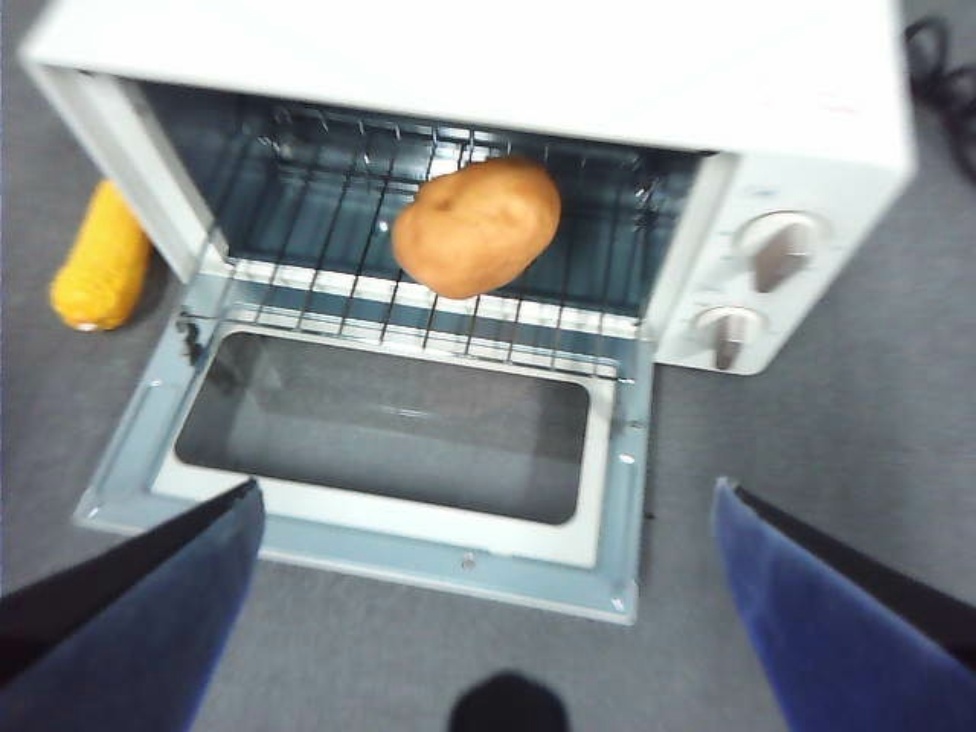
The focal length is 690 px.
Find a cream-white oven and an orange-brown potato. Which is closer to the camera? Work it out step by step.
Cream-white oven: pixel (459, 63), depth: about 28.0 cm
Orange-brown potato: pixel (475, 227), depth: about 33.2 cm
Compare the depths: 28.0 < 33.2
Closer to the camera: cream-white oven
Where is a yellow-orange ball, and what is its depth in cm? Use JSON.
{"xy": [101, 260], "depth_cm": 43.2}
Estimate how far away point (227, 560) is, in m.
0.111
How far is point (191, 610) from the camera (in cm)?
10.2
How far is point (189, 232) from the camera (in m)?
0.384
